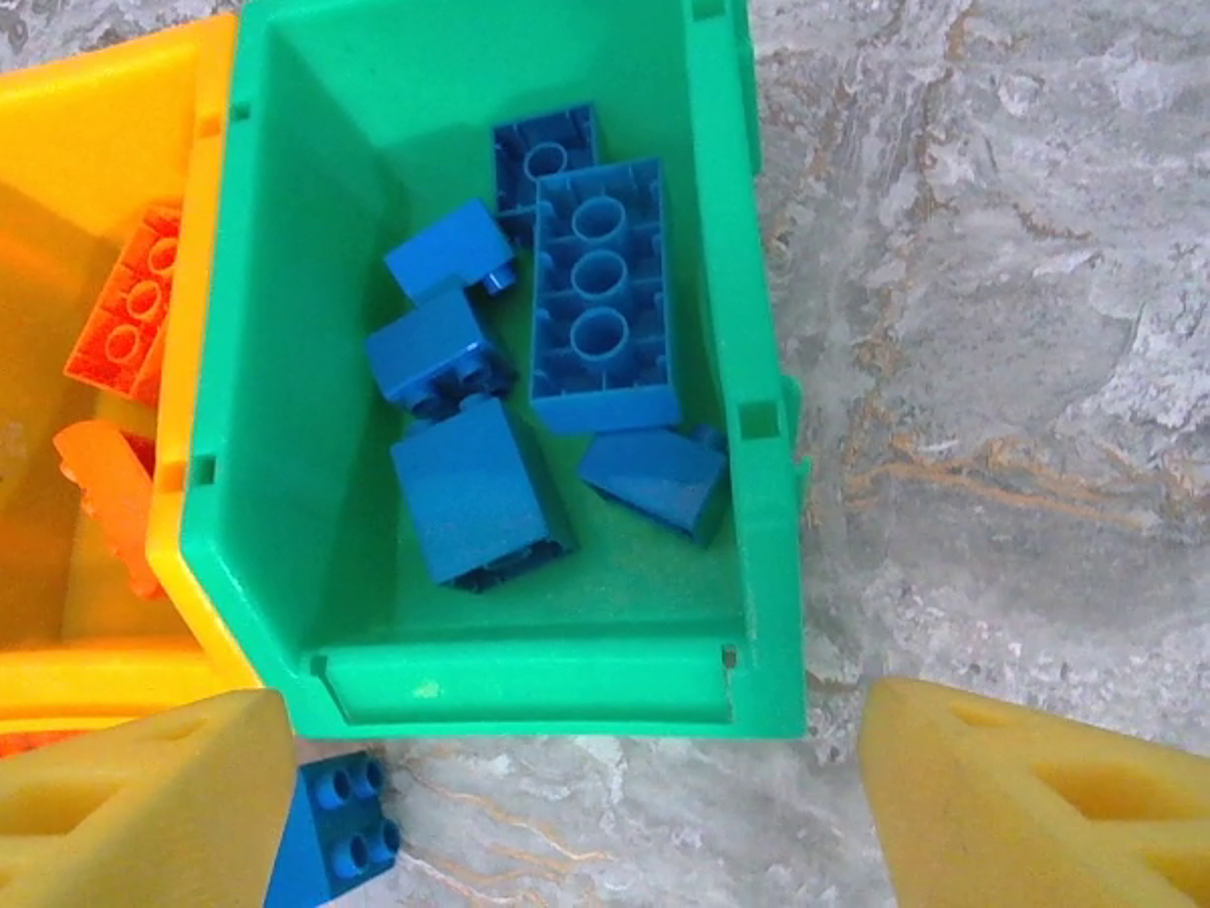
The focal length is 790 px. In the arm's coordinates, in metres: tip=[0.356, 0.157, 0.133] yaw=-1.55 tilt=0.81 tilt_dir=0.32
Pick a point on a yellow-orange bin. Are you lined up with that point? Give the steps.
Yellow-orange bin: pixel (47, 160)
Where the gripper would land, going straight down: (686, 705)
Offset right in the image ≈ -0.183 m
Offset up in the image ≈ 0.160 m
Image right, in the arm's axes = (cos(yaw), sin(yaw)) = (cos(-1.55), sin(-1.55)) = (0.021, -1.000)
Image up, in the arm's axes = (-sin(yaw), cos(yaw)) = (1.000, 0.021)
Move = offset right × image right + offset up × image up = -0.183 × (0.021, -1.000) + 0.160 × (1.000, 0.021) = (0.156, 0.186) m
Goal = tip + move = (0.356, 0.157) + (0.156, 0.186) = (0.512, 0.343) m
Length of the move = √(0.156² + 0.186²) = 0.243 m
Lined up (within 0.02 m)? 0.243 ≥ 0.02, so no
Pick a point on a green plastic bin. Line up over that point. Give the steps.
Green plastic bin: pixel (378, 75)
Where the gripper would land, going straight down: (686, 705)
Offset right in the image ≈ -0.069 m
Offset up in the image ≈ 0.161 m
Image right, in the arm's axes = (cos(yaw), sin(yaw)) = (cos(-1.55), sin(-1.55)) = (0.021, -1.000)
Image up, in the arm's axes = (-sin(yaw), cos(yaw)) = (1.000, 0.021)
Move = offset right × image right + offset up × image up = -0.069 × (0.021, -1.000) + 0.161 × (1.000, 0.021) = (0.160, 0.072) m
Goal = tip + move = (0.356, 0.157) + (0.160, 0.072) = (0.516, 0.229) m
Length of the move = √(0.160² + 0.072²) = 0.175 m
Lined up before the move (within 0.02 m)? 0.175 ≥ 0.02, so no
